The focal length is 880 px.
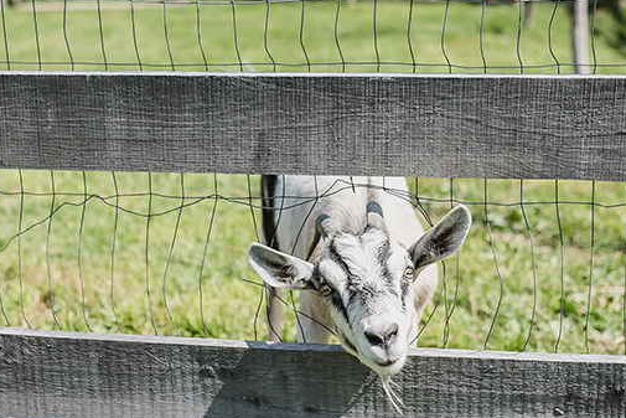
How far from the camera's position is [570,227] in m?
5.71

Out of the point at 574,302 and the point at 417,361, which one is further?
the point at 574,302

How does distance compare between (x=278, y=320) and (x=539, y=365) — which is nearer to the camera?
(x=539, y=365)

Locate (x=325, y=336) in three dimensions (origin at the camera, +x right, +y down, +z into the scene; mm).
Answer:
(44, 469, 3255)

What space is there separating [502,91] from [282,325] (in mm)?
2231

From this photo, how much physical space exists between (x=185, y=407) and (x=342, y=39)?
34.5 ft

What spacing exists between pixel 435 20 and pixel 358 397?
13.0 metres

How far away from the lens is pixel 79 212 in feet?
19.7

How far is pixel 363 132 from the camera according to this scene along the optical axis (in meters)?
2.43

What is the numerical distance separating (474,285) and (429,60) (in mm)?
6385

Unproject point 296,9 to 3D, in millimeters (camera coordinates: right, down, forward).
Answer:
(-306, -3763, 16360)

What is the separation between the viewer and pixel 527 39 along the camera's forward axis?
40.5 ft

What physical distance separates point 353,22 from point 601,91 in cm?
1272

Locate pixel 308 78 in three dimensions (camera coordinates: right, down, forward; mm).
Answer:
(-14, -360, 2411)

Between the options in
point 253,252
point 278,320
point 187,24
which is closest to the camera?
point 253,252

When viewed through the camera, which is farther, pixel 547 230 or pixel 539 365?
pixel 547 230

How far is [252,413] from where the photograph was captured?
107 inches

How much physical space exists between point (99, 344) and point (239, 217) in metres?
3.22

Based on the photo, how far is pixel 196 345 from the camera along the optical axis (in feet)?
8.69

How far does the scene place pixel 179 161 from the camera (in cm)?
250

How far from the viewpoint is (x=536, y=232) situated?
5.71 m

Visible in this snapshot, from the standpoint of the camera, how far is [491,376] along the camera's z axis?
102 inches

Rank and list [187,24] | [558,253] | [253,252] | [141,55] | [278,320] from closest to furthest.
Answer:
1. [253,252]
2. [278,320]
3. [558,253]
4. [141,55]
5. [187,24]
